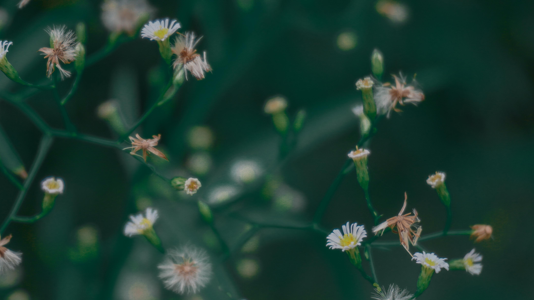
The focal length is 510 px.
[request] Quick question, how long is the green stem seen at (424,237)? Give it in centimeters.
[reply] about 1.9 centimeters
